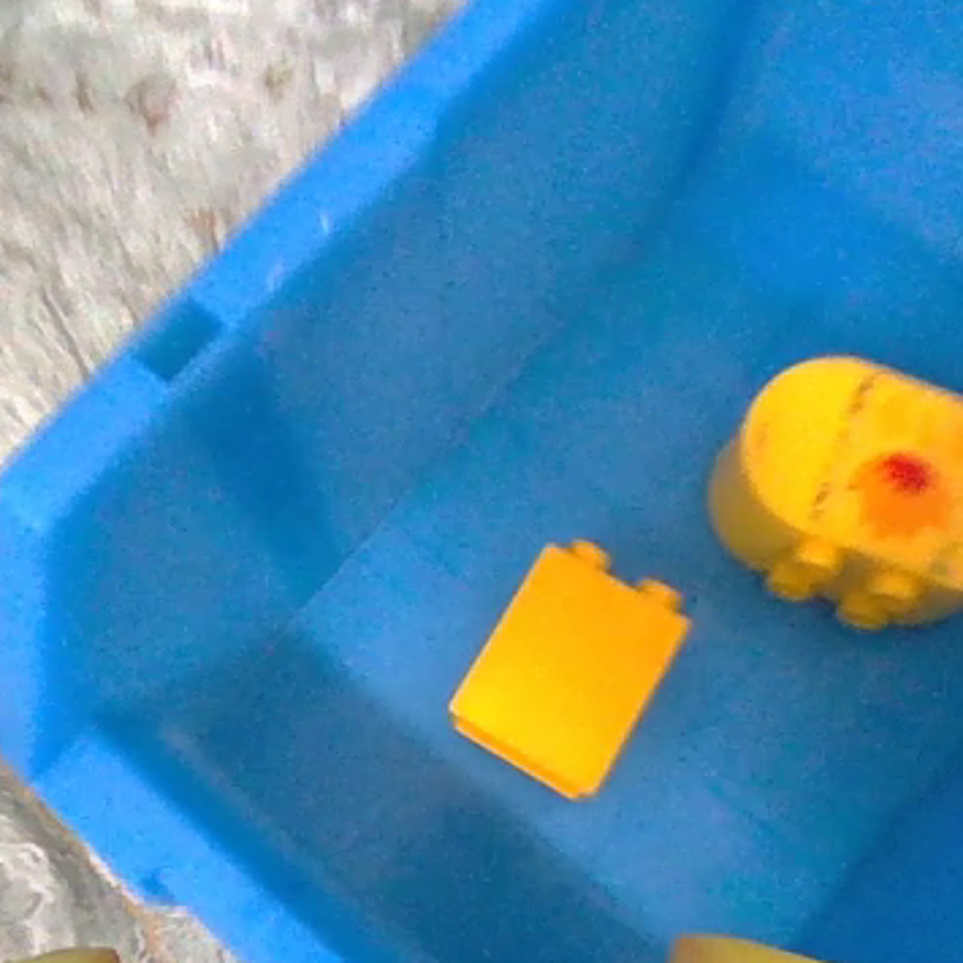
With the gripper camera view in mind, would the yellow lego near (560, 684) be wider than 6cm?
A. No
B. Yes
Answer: A
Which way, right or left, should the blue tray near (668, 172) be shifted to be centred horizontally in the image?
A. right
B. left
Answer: B
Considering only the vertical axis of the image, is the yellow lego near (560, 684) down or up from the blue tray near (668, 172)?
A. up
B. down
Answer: B
